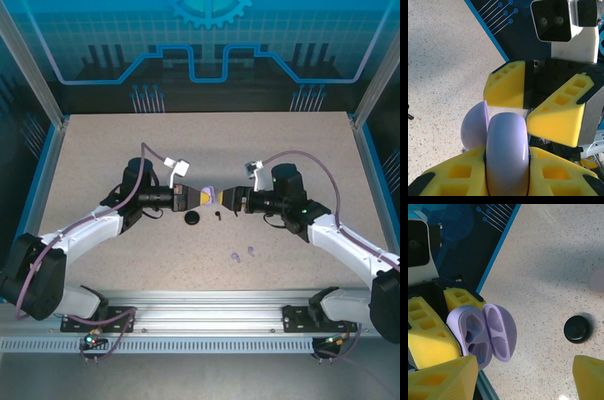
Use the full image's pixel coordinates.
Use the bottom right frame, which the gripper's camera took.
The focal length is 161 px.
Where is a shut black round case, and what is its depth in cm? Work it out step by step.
Position in the image: (578, 329)
Edge pixels: (577, 315), (577, 343)
Span in the image = 343 - 315 = 28 px
Actual span ≈ 4.7 cm
Distance = focal length * actual span / span in the image = 161 * 4.7 / 28 = 27.0 cm
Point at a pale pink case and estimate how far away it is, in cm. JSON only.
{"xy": [603, 281], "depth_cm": 26.1}
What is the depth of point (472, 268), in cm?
71.3
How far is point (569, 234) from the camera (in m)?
0.389
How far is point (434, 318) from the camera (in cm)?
12.1
